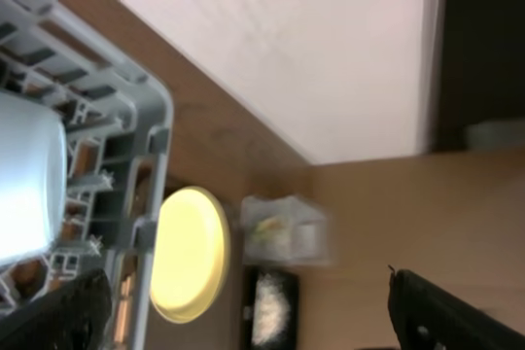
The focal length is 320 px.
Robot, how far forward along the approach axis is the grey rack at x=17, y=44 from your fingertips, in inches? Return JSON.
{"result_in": 8.0}
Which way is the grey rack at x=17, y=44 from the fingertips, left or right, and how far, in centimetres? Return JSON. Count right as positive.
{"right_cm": -18.6}
